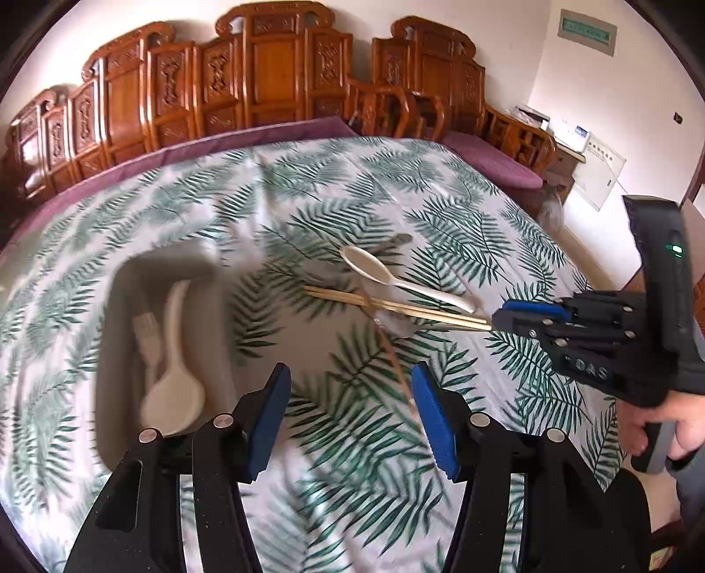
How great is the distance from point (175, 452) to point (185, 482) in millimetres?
144

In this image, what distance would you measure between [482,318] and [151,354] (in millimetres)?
338

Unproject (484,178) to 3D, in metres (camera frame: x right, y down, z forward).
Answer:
(0.307, -0.283, 0.532)

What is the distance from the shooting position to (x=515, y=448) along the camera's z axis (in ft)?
0.208

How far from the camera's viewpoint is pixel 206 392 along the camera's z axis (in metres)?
0.194

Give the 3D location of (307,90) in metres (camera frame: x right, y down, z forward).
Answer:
(-0.193, -0.916, 0.911)

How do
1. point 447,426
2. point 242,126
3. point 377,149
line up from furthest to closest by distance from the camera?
point 242,126 > point 377,149 > point 447,426

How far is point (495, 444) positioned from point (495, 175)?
106.1 cm

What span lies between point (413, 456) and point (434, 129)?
0.870 m

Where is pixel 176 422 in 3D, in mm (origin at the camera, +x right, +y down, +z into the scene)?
(-127, 88, 150)

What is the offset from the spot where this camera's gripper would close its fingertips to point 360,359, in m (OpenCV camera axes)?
(0.008, 0.016, 0.100)

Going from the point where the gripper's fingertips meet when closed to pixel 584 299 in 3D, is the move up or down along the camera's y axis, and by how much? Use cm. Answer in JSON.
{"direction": "up", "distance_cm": 3.6}

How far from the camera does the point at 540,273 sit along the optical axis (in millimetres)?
339

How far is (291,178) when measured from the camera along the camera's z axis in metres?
0.418

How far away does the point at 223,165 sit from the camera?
0.446 metres

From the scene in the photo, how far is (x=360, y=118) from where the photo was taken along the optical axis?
0.920 metres

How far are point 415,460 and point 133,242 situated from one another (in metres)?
0.440

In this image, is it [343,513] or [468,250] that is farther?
[468,250]

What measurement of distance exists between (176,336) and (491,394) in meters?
0.288

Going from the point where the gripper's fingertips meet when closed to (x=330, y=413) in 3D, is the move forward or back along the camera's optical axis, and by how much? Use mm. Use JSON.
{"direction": "forward", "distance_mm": 68}

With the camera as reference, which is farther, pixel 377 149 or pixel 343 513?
pixel 377 149

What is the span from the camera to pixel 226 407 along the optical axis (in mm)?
189

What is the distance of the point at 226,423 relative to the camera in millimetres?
73

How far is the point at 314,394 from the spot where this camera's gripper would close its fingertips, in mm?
91

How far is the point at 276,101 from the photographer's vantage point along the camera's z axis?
2.975ft

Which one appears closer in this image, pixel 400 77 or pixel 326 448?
pixel 326 448

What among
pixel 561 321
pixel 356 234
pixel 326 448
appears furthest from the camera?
pixel 356 234
